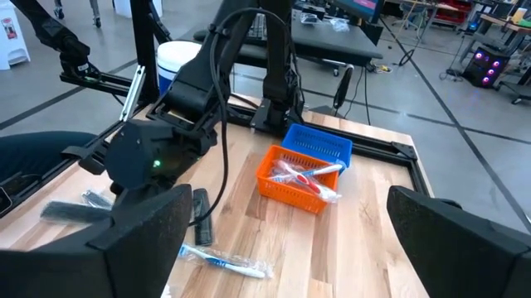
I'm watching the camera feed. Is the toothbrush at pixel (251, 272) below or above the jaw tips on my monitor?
below

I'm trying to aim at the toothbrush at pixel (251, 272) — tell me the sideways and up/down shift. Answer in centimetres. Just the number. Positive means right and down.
(-3.2, +26.8)

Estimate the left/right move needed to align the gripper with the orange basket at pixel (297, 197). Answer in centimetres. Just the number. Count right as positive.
+4.9

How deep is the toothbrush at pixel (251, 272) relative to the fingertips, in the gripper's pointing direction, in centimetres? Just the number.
22.6

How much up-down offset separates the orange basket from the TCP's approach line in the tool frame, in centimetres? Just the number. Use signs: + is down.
+20.9

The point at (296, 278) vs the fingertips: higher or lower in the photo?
lower

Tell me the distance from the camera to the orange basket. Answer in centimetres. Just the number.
51.2

